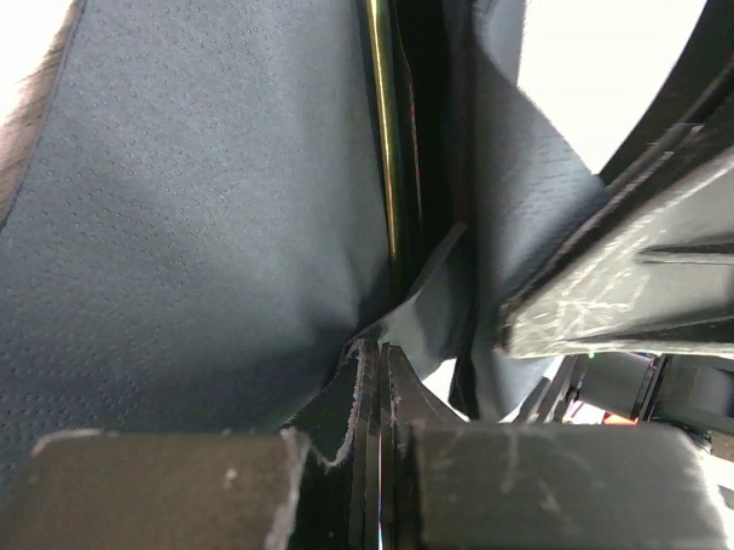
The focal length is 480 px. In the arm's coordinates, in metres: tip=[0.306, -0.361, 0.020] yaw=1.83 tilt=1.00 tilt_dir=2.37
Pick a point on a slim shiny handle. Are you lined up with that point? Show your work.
Slim shiny handle: pixel (385, 145)
Going straight down, the gripper lands at: (365, 346)
Offset right in the image ≈ 0.008 m
Offset up in the image ≈ 0.061 m
Image right, in the arm's axes = (cos(yaw), sin(yaw)) = (cos(1.83), sin(1.83)) = (-0.256, 0.967)
Image up, in the arm's axes = (-sin(yaw), cos(yaw)) = (-0.967, -0.256)
Move = offset right × image right + offset up × image up = 0.008 × (-0.256, 0.967) + 0.061 × (-0.967, -0.256) = (-0.061, -0.008) m
Target = tip + move = (0.306, -0.361) + (-0.061, -0.008) = (0.245, -0.369) m
Distance to move = √((-0.061)² + (-0.008)²) = 0.062 m
Lined up (within 0.02 m)? 0.062 ≥ 0.02, so no
